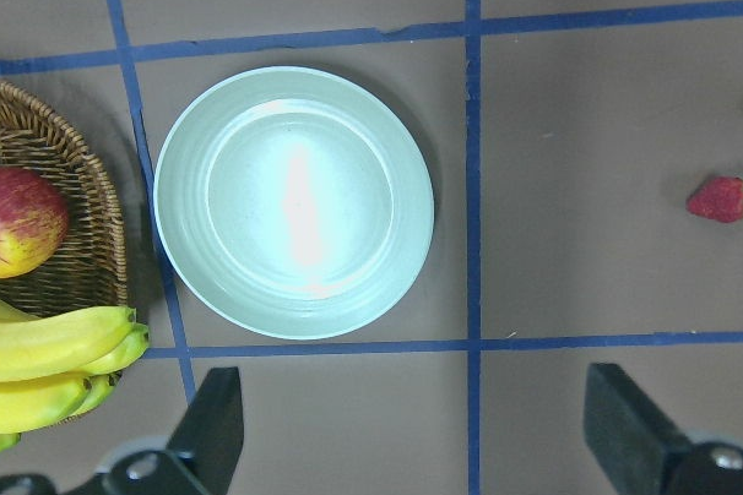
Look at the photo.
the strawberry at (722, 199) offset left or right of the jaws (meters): right 0.216
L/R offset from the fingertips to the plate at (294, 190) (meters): left 0.072
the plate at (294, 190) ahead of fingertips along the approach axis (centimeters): 26.0
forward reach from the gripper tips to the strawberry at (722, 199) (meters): 0.233
